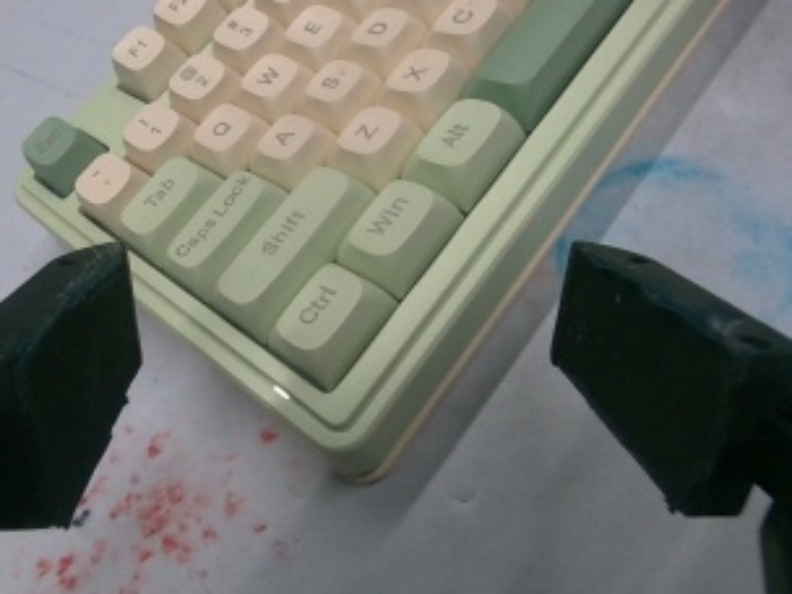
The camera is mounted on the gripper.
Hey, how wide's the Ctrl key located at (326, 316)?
2.2 cm
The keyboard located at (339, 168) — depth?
12.9 cm
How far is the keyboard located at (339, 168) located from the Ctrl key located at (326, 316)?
4.0 cm
